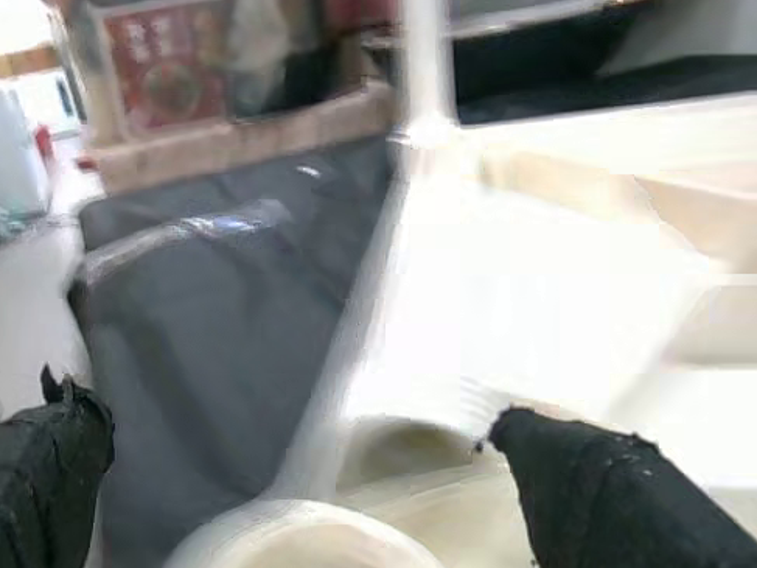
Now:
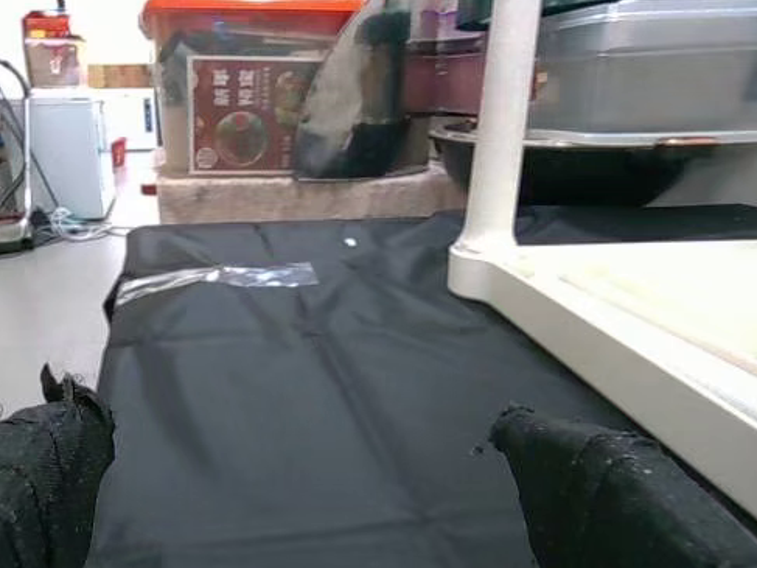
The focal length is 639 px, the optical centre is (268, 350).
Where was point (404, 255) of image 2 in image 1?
[367, 176]
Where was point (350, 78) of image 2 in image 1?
[270, 6]
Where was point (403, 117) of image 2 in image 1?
[331, 38]
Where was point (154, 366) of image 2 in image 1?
[144, 337]
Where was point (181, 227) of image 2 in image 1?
[132, 193]
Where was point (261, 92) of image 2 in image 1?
[181, 39]
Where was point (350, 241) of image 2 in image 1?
[311, 171]
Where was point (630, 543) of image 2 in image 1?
on the gripper
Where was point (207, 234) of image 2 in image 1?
[161, 195]
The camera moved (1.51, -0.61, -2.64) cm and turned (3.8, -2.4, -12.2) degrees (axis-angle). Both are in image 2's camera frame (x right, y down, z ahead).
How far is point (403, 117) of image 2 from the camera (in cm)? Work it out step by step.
Match in image 1: (331, 38)
Lens distortion: small
Corrected for the turn = (331, 38) rotated by (-3.8, 2.4, 12.2) degrees = (415, 109)
Disparity in x = 415 − 403 = 12 px
Pixels from centre = 415 − 268 = 147 px
Depth = (focal length × move right − pixels from centre × move ahead) ÷ disparity = (639 × 1.51 − 147 × (-2.64)) ÷ 12 = (964.89 − (-388.08)) ÷ 12 = 1352.97 ÷ 12 = 112.7 cm
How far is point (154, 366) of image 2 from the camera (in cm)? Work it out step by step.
Match in image 1: (144, 337)
Lens distortion: small
Corrected for the turn = (144, 337) rotated by (-3.8, 2.4, 12.2) degrees = (172, 356)
Disparity in x = 172 − 154 = 18 px
Pixels from centre = 172 − 268 = -96 px
Depth = (focal length × move right − pixels from centre × move ahead) ÷ disparity = (639 × 1.51 − (-96) × (-2.64)) ÷ 18 = (964.89 − 253.44) ÷ 18 = 711.45 ÷ 18 = 39.5 cm
